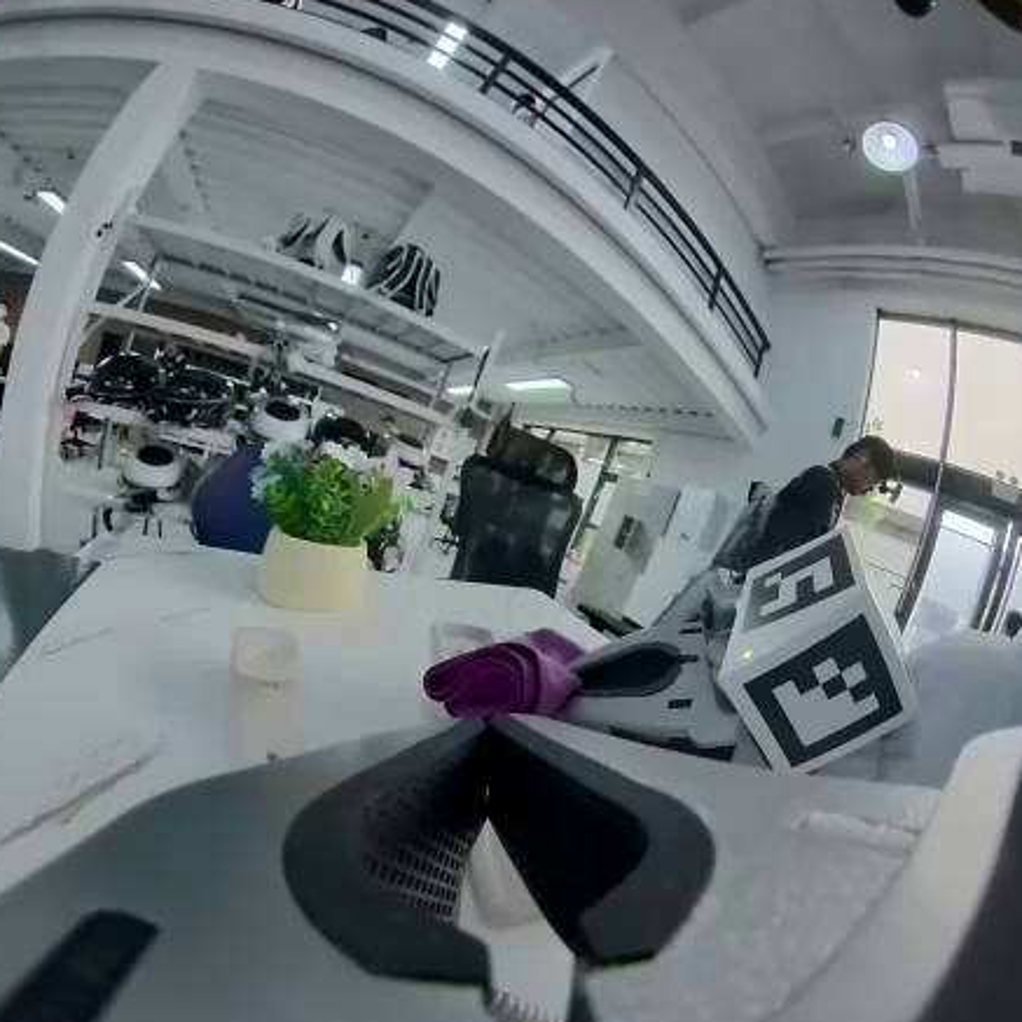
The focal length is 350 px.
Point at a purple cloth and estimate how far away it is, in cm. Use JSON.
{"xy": [515, 677], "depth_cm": 18.5}
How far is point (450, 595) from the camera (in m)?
0.549
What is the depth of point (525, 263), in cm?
226.6
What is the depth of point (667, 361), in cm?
243.3
